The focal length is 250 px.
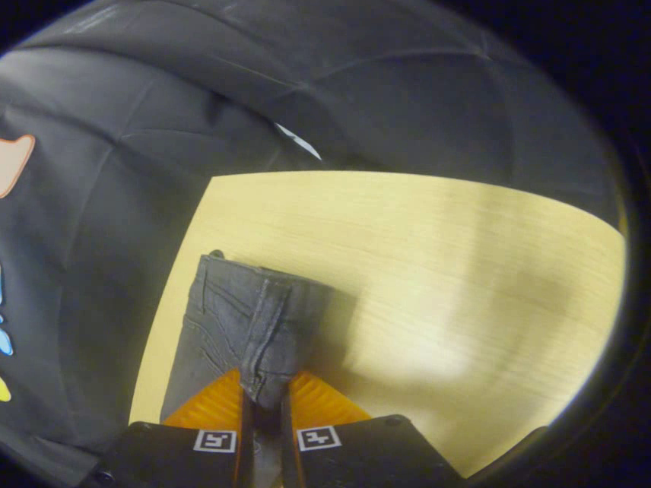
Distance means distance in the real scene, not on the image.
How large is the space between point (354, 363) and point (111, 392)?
72.6cm

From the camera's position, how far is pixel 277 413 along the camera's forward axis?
9.0 centimetres

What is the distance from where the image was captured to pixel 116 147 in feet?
1.063

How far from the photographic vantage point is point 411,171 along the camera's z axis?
18.30 inches

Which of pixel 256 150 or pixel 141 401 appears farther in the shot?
pixel 256 150

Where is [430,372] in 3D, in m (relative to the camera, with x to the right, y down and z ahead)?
(0.074, 0.088, 0.126)

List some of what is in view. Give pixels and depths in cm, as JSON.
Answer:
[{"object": "light wooden table", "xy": [420, 247], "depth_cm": 16.2}]

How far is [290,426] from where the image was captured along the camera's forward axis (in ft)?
0.230

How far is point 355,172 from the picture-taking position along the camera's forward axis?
228mm

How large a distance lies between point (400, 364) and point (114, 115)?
2.038ft

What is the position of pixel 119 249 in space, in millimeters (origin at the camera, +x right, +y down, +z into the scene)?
(-418, 5, 365)

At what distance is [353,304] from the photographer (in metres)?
0.171

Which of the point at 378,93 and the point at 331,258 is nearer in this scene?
the point at 331,258

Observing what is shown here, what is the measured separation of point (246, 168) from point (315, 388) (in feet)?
1.861

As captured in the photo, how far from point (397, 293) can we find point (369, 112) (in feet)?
1.132

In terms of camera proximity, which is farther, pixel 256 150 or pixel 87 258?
pixel 256 150

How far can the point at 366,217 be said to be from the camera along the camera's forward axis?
197 millimetres

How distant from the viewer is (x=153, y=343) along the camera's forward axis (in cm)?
29.4
